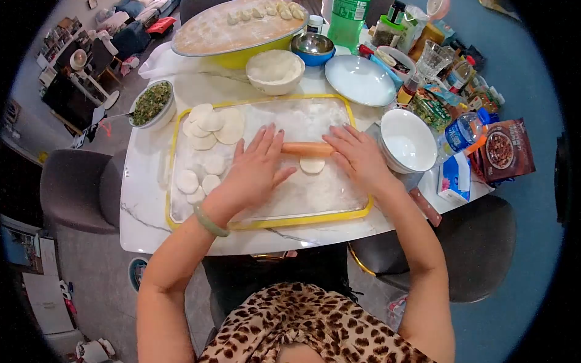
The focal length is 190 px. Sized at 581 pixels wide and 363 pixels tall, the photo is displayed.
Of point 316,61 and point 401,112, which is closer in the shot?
point 401,112

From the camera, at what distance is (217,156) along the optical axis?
14.43 inches

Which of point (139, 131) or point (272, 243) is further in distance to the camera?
point (139, 131)

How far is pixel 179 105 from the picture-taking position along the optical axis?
426 millimetres

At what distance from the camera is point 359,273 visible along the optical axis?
103.4 centimetres

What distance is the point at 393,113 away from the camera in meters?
0.334

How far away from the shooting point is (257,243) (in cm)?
34.3

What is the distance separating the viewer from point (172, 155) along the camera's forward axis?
376 mm

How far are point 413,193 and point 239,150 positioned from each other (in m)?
0.390

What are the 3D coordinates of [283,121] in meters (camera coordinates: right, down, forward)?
(-0.015, -0.130, 0.396)

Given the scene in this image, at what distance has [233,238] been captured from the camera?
1.122 feet

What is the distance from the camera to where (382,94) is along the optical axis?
426 millimetres

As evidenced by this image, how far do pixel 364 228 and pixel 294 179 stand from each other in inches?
6.96

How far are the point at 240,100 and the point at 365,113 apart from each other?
0.308 m

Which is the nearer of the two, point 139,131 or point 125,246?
point 125,246

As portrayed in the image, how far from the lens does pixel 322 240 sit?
354 millimetres

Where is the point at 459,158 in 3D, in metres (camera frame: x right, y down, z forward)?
(0.408, -0.053, 0.313)

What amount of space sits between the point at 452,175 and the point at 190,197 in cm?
61.4

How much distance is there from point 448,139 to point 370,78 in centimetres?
26.7

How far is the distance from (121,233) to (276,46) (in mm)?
663

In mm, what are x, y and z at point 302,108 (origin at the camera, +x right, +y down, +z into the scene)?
(29, -169, 411)
